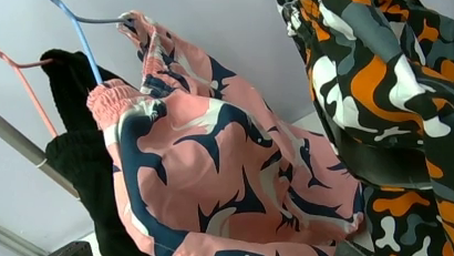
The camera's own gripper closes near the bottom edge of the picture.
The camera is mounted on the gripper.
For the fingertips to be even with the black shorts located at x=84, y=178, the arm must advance 162 millimeters.
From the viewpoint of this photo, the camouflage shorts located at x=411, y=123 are 210 millimeters away.
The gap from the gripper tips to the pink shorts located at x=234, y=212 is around 203 millimeters.
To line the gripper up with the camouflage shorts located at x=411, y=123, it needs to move 97 millimeters right.
